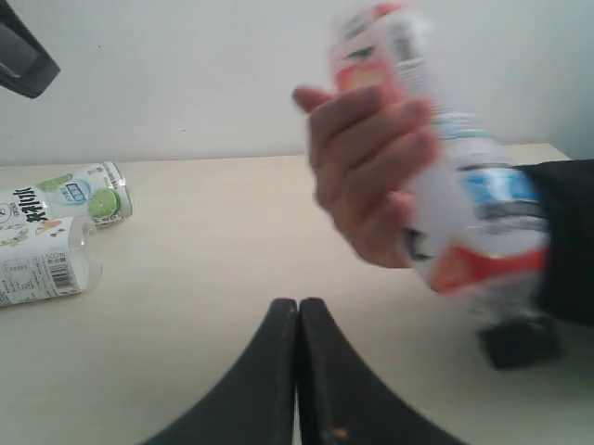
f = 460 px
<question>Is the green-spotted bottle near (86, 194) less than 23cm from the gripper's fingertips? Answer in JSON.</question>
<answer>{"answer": false}</answer>
